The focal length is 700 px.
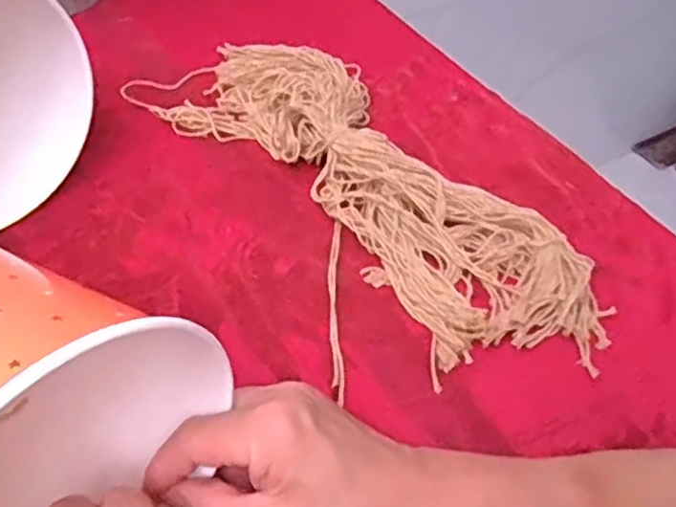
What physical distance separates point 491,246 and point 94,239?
0.861 feet

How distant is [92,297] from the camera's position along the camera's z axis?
26.4 centimetres

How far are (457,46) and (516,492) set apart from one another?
5.845ft

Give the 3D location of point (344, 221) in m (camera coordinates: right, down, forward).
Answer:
(0.005, -0.022, 0.472)

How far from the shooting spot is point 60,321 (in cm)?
23.6

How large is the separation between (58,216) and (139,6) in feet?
0.949

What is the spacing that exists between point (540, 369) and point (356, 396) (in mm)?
113

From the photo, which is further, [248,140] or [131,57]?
[131,57]

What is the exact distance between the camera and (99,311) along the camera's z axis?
0.250 metres

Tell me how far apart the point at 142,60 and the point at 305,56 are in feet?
0.472

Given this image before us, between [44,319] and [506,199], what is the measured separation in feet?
1.188

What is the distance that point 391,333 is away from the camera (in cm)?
42.5

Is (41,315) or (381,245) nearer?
(41,315)

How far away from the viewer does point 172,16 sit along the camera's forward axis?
0.655 m

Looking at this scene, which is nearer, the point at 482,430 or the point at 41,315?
the point at 41,315

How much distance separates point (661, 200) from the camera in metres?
1.829

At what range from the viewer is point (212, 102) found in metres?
0.564

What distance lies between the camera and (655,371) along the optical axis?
1.385 feet

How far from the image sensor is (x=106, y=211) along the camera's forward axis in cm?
47.0

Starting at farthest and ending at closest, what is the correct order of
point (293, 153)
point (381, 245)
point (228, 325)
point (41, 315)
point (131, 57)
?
point (131, 57) > point (293, 153) > point (381, 245) > point (228, 325) > point (41, 315)

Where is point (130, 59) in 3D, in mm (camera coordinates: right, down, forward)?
(-179, -167, 601)

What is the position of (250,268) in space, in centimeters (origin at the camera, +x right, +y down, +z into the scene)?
(-5.6, 1.0, 45.2)

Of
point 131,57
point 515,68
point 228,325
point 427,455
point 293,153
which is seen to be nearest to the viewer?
point 427,455
